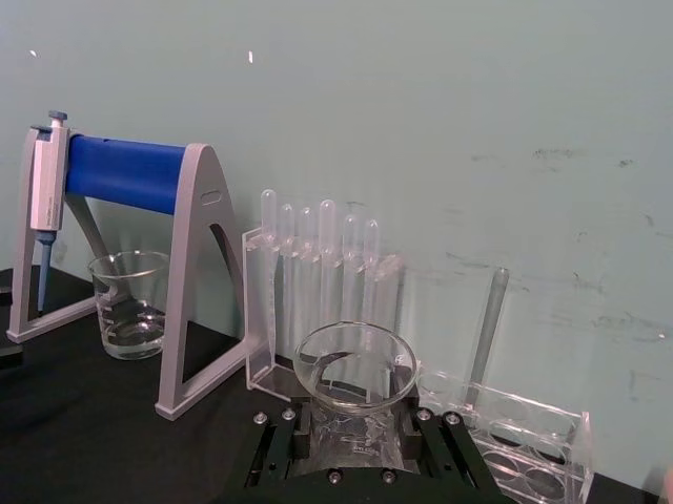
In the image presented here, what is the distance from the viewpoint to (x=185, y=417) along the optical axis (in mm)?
425

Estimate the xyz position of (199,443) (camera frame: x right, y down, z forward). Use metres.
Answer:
(-0.129, 0.183, 0.393)

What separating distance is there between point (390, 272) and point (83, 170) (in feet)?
1.211

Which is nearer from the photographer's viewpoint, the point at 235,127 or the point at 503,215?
the point at 503,215

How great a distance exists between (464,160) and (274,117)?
0.674ft

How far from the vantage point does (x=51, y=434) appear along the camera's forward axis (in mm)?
394

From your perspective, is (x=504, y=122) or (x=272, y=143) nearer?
(x=504, y=122)

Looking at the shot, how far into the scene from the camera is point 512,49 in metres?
0.316

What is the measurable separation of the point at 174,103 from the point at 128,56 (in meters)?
0.095

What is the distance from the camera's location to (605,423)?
0.364 m

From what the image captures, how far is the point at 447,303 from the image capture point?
0.405 m

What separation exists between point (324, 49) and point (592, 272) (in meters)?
0.309

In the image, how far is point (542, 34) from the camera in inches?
11.97

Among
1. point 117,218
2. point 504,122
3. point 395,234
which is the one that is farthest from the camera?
point 117,218

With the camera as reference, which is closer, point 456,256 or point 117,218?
point 456,256

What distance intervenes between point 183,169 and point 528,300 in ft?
1.112

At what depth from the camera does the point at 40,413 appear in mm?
420

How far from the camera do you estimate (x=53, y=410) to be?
424 mm

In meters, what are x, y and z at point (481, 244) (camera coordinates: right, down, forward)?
(0.132, -0.007, 0.372)

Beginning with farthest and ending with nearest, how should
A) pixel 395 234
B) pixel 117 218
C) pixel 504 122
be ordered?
pixel 117 218
pixel 395 234
pixel 504 122

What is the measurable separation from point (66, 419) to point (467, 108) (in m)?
0.483

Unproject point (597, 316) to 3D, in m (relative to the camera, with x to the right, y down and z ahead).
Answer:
(0.220, 0.054, 0.342)

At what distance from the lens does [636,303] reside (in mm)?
325
